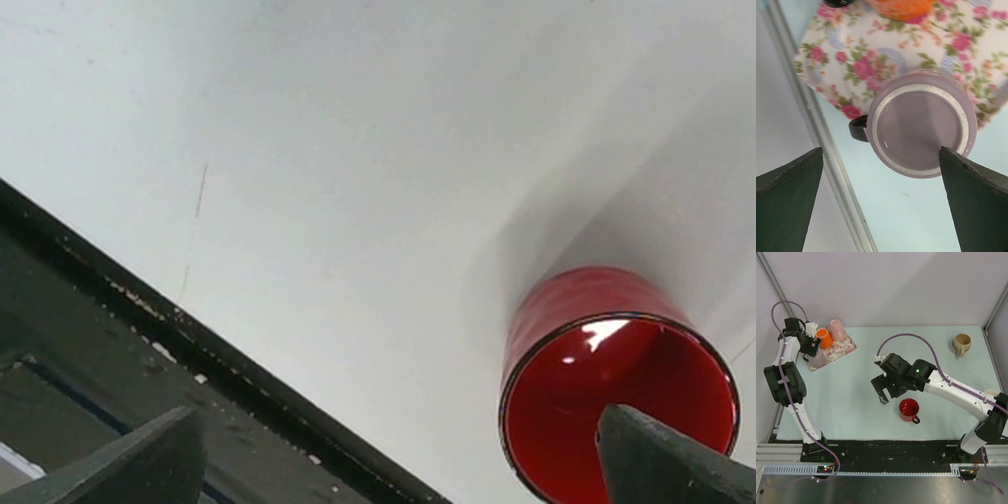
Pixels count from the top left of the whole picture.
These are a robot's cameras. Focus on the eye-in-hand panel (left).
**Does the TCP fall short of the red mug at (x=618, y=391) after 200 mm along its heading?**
no

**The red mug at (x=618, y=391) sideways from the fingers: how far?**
right by 106 mm

